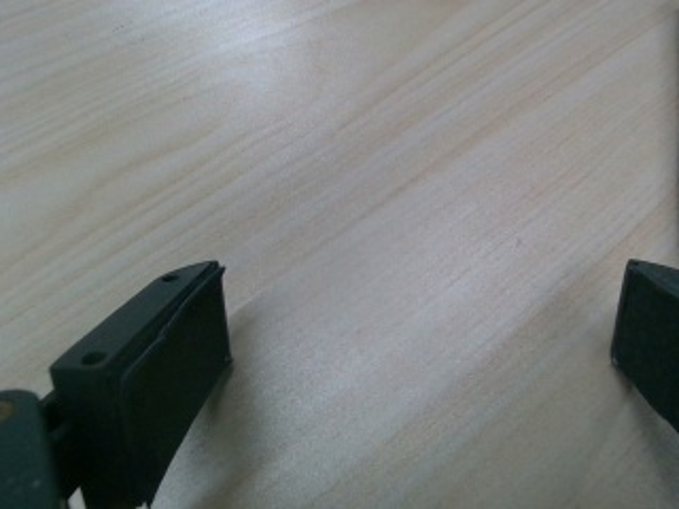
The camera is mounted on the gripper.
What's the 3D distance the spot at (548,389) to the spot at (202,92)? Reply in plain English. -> Straight line: 129 mm.
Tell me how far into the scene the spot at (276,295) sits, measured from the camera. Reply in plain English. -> I'd estimate 112 mm.
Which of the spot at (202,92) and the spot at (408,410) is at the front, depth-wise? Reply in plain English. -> the spot at (408,410)
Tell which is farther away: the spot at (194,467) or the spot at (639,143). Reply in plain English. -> The spot at (639,143) is further.
